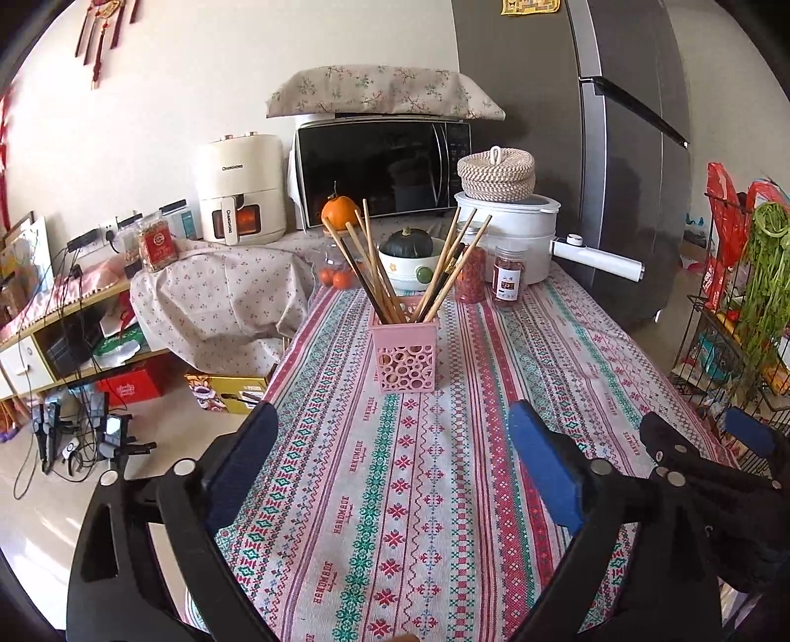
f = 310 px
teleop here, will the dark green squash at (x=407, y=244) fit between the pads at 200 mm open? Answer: Yes.
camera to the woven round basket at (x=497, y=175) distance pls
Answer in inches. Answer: About 19.9 in.
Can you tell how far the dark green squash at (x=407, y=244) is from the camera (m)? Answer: About 0.619 m.
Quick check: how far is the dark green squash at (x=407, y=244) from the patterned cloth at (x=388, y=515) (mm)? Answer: About 511 mm.
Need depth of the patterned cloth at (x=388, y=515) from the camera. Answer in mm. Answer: About 238 mm.
